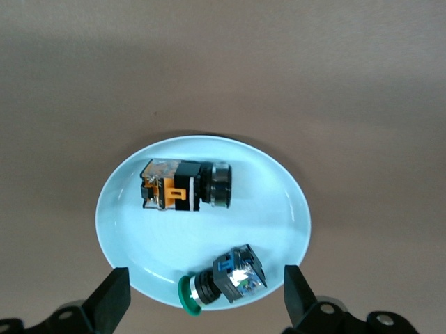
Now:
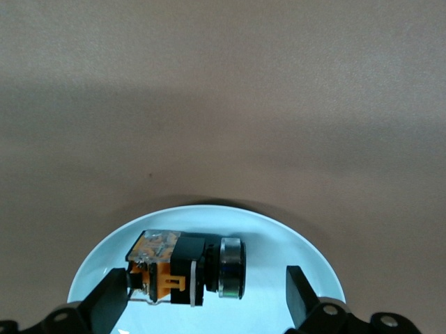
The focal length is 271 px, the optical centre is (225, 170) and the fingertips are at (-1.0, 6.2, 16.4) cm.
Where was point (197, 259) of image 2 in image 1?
[194, 175]
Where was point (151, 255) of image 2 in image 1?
[159, 174]
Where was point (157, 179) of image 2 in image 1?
[161, 117]
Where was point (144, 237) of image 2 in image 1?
[152, 163]
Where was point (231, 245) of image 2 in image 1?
[220, 168]
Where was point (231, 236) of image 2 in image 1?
[221, 162]
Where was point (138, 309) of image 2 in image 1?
[151, 215]
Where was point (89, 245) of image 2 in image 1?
[109, 170]
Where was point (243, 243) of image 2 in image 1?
[230, 166]
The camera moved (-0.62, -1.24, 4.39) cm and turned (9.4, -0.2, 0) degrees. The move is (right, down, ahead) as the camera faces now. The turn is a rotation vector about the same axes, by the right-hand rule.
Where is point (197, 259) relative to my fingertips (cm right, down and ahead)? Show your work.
Match in image 1: (194, 175)
Lens distortion: small
Corrected for the turn = (194, 175) rotated by (-9.4, 0.2, 0) degrees = (194, 220)
Disparity in y = 220 − 259 = -39 px
Pixels from centre = 220 − 170 = 50 px
Depth = (focal length × move down − pixels from centre × move ahead) / disparity = (271 × (-1.24) − 50 × 4.39) / (-39) = (-336.04 − 219.5) / (-39) = -555.54 / (-39) = 14.2 cm
Right of the camera = (x − centre x) × depth / focal length = (197 − 225) × 14.2 / 271 = -1.5 cm
Down from the camera = (y − centre y) × depth / focal length = (259 − 170) × 14.2 / 271 = 4.7 cm
Offset = (right, down, depth) − fingertips = (-1.5, 4.7, 14.2) − (-1.0, 6.2, 16.4) = (-0.5, -1.5, -2.2) cm
Between the fingers? maybe
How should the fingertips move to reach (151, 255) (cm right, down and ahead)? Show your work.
Match in image 1: (159, 174)
Lens distortion: small
Corrected for the turn = (159, 174) rotated by (-9.4, 0.2, 0) degrees = (159, 219)
Disparity in y = 219 − 255 = -36 px
Pixels from centre = 219 − 170 = 49 px
Depth = (focal length × move down − pixels from centre × move ahead) / disparity = (271 × (-1.24) − 49 × 4.39) / (-36) = (-336.04 − 215.11) / (-36) = -551.15 / (-36) = 15.3 cm
Right of the camera = (x − centre x) × depth / focal length = (151 − 225) × 15.3 / 271 = -4.2 cm
Down from the camera = (y − centre y) × depth / focal length = (255 − 170) × 15.3 / 271 = 4.8 cm
Offset = (right, down, depth) − fingertips = (-4.2, 4.8, 15.3) − (-1.0, 6.2, 16.4) = (-3.2, -1.4, -1.1) cm
Between the fingers? maybe
